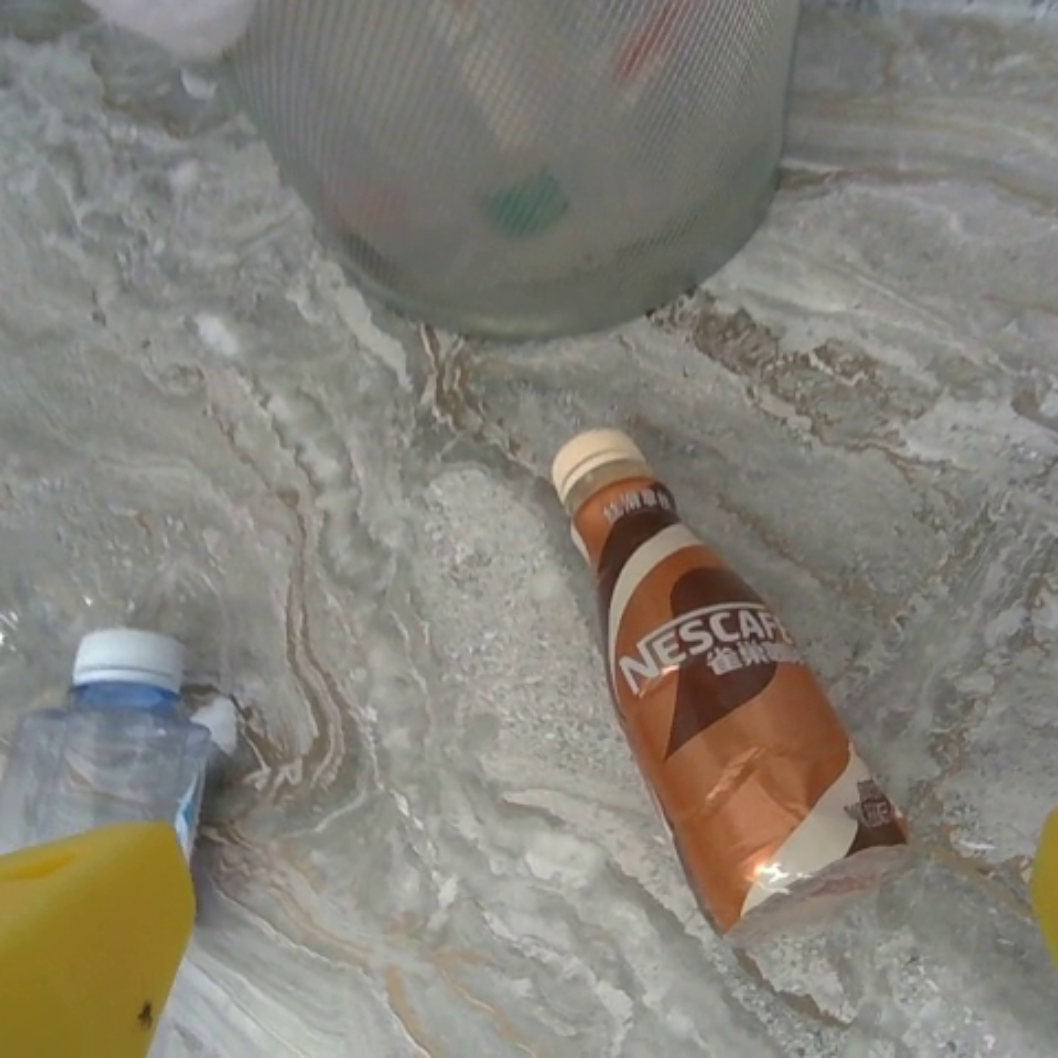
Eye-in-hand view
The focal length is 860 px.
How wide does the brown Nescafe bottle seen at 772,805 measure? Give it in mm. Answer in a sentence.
In reality, the brown Nescafe bottle seen at 772,805 is 52 millimetres wide.

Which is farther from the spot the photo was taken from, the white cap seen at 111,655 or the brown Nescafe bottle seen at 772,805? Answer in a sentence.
Between the white cap seen at 111,655 and the brown Nescafe bottle seen at 772,805, the more distant from the lens is the white cap.

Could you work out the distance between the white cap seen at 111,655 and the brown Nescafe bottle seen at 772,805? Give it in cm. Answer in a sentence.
distance from the white cap seen at 111,655 to the brown Nescafe bottle seen at 772,805 is roughly 20.9 centimetres

